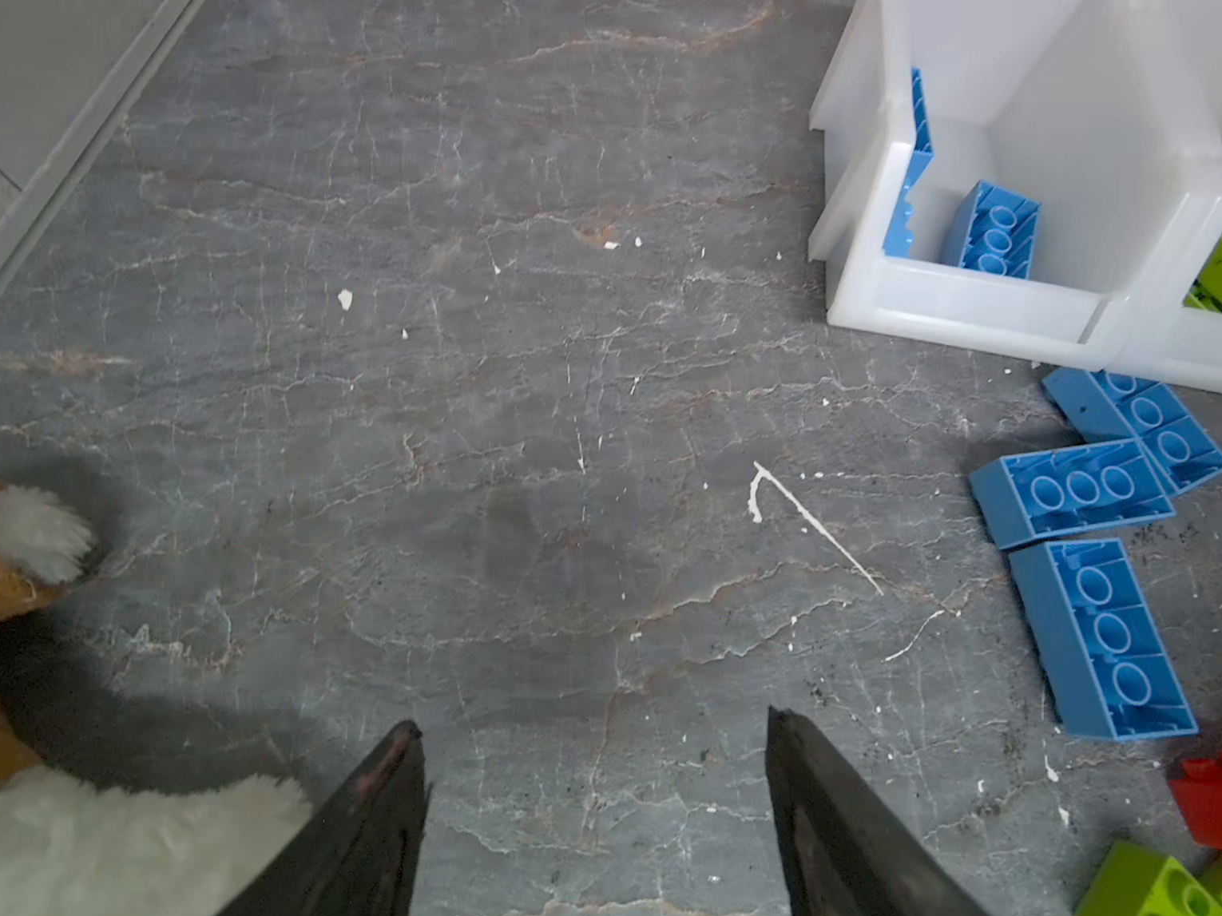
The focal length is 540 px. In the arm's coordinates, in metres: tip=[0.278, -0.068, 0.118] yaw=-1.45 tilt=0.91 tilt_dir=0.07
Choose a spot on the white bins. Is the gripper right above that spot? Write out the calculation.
White bins: pixel (956, 305)
Spot straight below the gripper: (576, 746)
Error right in the picture ≈ 0.155 m
Error up in the picture ≈ 0.153 m
Picture right, in the arm's axes = (cos(yaw), sin(yaw)) = (cos(-1.45), sin(-1.45)) = (0.121, -0.993)
Picture up, in the arm's axes = (-sin(yaw), cos(yaw)) = (0.993, 0.121)
Move = error right * picture right + error up * picture up = 0.155 * (0.121, -0.993) + 0.153 * (0.993, 0.121) = (0.171, -0.135) m
Goal = tip + move = (0.278, -0.068) + (0.171, -0.135) = (0.449, -0.203) m
Distance to move = sqrt(0.171^2 + (-0.135)^2) = 0.218 m
Lined up (within 0.02 m)? 0.218 >= 0.02, so no
